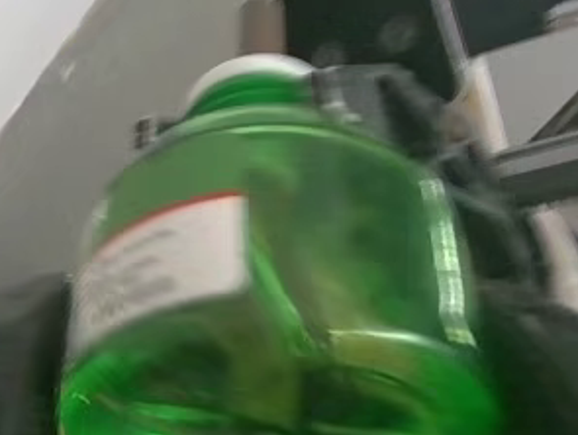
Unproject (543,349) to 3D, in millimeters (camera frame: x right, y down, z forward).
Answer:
(24, 13, 78)

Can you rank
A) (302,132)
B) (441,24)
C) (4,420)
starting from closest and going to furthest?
(4,420), (302,132), (441,24)

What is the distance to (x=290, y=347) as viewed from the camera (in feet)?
0.243

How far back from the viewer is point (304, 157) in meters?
0.088

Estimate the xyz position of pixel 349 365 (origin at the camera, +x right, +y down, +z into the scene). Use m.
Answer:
(0.005, 0.014, 0.076)

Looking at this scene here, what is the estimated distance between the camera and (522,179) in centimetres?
17.5

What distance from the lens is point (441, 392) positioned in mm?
79

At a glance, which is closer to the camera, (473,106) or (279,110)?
(279,110)

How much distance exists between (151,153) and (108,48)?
595 millimetres

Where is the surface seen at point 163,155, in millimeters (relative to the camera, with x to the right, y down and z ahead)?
(-15, -7, 91)

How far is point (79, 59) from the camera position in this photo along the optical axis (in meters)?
0.656

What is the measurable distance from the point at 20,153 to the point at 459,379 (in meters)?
0.654

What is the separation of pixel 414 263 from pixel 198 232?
0.022 meters

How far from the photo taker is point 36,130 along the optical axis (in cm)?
67.0

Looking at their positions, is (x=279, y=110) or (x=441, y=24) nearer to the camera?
(x=279, y=110)

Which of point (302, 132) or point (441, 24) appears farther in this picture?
point (441, 24)

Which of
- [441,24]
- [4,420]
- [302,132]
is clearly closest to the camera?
[4,420]

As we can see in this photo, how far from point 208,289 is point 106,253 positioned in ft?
0.057

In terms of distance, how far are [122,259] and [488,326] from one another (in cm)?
3.9

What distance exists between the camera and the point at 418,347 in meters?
0.076

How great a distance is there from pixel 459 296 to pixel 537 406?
0.013 m

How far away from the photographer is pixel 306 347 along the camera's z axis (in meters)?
0.074

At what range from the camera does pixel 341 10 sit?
0.636 ft
